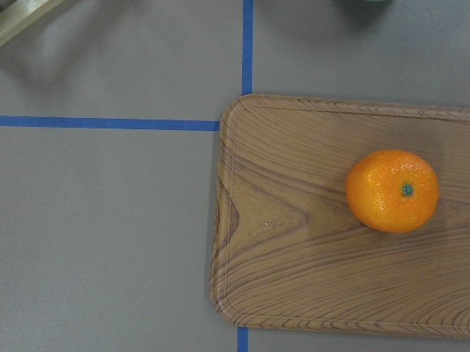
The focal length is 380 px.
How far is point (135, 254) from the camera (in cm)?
36.0
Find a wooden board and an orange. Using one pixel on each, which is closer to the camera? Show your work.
Wooden board: at (301, 278), depth ~ 35.0 cm
Orange: at (392, 191), depth ~ 30.7 cm
Compare the depths: 30.7 < 35.0
Answer: orange
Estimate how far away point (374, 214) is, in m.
0.31
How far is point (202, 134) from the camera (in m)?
0.37
